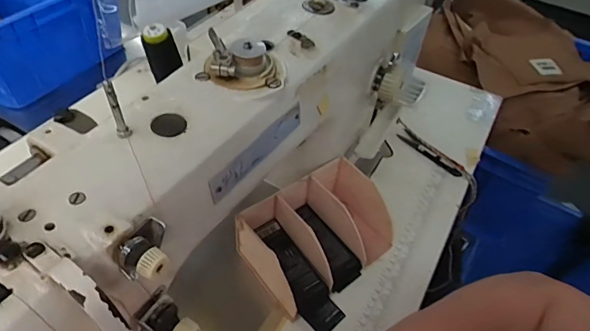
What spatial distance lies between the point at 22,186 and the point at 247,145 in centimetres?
12.9

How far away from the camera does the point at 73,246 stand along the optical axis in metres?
0.20

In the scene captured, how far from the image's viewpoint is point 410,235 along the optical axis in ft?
1.60

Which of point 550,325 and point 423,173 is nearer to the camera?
point 550,325

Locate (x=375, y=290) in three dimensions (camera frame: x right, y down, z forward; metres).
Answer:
(0.085, 0.132, 0.432)

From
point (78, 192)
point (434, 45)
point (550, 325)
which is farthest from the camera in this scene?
point (434, 45)

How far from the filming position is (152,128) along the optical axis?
0.25 m

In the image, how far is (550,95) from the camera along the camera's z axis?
2.246ft

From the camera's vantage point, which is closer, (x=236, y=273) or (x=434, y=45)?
(x=236, y=273)

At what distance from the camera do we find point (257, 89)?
0.28 meters

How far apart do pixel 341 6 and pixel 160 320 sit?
303mm

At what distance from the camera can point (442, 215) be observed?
513mm

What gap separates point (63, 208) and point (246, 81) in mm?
142

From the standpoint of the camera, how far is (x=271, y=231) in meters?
0.44

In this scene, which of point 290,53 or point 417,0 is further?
point 417,0

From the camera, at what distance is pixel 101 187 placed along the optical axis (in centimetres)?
21.8

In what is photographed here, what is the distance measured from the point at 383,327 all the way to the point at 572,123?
0.47 metres

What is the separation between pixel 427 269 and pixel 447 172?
157 mm

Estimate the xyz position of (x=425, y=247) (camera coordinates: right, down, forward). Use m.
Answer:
(0.153, 0.096, 0.481)

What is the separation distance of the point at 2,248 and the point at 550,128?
2.396 feet

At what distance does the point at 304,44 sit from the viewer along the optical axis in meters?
0.33

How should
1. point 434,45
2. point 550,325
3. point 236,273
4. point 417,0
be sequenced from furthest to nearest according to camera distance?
point 434,45, point 417,0, point 236,273, point 550,325

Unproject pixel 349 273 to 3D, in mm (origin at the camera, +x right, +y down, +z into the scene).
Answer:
(58, 114, 435)
